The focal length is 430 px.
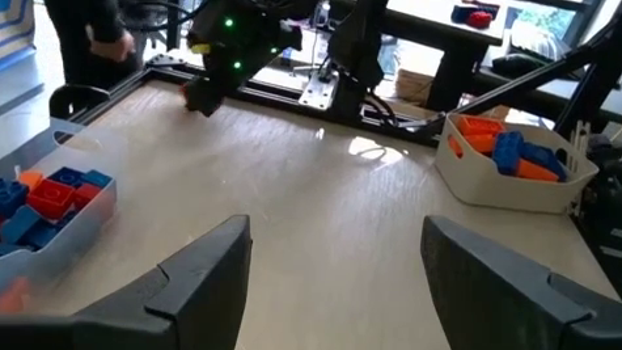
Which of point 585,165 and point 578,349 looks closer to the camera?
point 578,349

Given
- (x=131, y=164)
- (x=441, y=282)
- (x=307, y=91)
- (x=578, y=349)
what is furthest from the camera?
(x=307, y=91)

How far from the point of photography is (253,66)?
61.3 centimetres

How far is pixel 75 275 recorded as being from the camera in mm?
383

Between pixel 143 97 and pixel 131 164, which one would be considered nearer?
pixel 131 164

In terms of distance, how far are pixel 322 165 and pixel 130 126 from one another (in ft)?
0.96

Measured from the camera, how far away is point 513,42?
1122 mm

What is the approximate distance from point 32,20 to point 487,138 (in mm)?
3125

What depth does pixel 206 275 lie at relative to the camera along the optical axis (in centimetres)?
7.2

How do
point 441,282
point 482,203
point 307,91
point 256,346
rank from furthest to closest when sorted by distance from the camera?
point 307,91 → point 482,203 → point 256,346 → point 441,282

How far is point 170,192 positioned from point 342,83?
369 millimetres

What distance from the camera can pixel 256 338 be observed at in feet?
1.22

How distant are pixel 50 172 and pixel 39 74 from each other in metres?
2.60

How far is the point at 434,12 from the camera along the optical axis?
3.396 ft

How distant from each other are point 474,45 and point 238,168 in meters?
0.66

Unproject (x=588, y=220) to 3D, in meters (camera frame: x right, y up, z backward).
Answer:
(0.493, -0.081, -0.781)

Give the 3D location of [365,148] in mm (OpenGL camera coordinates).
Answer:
(89, 43, -705)

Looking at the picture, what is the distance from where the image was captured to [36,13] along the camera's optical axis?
9.108 ft

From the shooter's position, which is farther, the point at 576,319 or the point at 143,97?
the point at 143,97

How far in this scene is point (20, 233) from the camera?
352mm

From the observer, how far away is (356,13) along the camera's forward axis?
674 mm

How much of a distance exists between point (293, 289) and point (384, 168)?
0.30 meters

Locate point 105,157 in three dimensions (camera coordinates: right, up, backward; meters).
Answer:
(-0.225, 0.019, -0.450)
